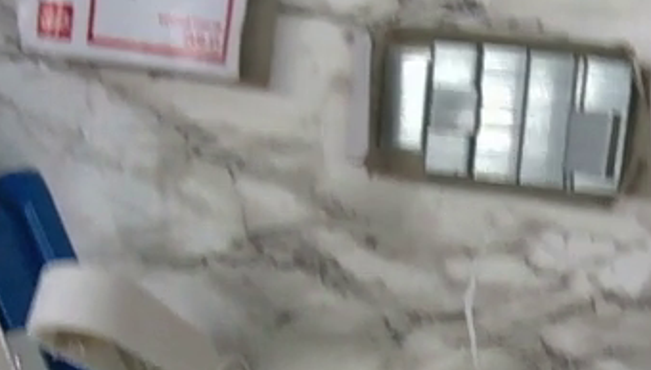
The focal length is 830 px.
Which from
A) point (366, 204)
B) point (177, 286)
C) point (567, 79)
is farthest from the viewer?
point (177, 286)

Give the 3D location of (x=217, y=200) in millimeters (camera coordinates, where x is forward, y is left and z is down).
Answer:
(260, 31, 5)

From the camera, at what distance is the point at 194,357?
22.9 cm

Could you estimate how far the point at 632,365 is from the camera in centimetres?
21.9

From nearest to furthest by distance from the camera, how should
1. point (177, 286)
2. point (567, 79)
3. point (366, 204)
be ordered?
point (567, 79) → point (366, 204) → point (177, 286)

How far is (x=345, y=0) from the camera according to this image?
246mm

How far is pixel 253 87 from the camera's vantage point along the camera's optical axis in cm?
25.3

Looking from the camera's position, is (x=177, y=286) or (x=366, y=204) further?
(x=177, y=286)

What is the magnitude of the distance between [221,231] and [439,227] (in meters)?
0.067

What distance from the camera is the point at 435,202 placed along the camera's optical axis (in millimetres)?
238

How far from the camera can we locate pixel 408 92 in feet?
0.767

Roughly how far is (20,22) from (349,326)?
125mm

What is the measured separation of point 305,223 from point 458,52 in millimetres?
67

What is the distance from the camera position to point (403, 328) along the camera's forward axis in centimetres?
24.2

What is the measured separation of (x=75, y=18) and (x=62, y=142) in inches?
1.62

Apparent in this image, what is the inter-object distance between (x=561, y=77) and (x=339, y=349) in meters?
0.102

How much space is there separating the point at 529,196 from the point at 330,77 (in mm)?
66

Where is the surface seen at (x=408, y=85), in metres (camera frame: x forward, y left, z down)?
(0.234, -0.024, -0.027)

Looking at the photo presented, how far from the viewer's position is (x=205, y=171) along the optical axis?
26.1cm

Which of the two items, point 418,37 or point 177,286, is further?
point 177,286

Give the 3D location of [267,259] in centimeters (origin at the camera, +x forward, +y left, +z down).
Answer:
(25.6, 1.6, 2.3)

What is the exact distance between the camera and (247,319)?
0.258 m
